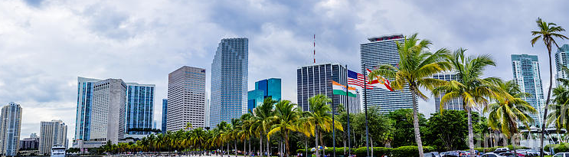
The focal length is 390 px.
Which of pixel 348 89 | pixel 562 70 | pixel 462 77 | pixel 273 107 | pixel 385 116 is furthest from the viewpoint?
pixel 385 116

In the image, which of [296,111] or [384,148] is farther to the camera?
[384,148]

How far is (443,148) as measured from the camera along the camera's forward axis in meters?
81.5

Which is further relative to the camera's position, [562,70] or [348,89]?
[562,70]

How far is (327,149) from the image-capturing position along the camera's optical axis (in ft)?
221

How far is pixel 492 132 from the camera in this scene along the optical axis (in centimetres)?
8077

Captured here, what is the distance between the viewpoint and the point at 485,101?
975 inches

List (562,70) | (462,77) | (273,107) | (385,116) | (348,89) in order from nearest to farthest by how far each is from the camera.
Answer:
(462,77)
(348,89)
(562,70)
(273,107)
(385,116)

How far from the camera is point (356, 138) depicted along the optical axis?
236ft

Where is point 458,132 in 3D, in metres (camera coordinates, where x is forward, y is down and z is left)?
(75.44, 10.04, -32.44)

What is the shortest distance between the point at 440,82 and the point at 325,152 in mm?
44691

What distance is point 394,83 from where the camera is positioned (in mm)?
25269

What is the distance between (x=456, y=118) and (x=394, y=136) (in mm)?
12534

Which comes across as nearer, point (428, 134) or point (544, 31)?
point (544, 31)

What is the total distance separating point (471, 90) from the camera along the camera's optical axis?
80.9 feet

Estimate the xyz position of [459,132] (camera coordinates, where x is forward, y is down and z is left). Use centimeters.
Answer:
(7610, 1012, -3300)

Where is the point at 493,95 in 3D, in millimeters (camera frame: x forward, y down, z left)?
(23915, 998, -12300)

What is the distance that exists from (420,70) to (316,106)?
725 inches

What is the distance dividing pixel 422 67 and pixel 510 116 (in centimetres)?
1895

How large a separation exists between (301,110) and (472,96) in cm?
2375

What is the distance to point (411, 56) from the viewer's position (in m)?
24.7

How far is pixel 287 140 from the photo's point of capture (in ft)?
148

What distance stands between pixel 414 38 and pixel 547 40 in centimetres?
2306
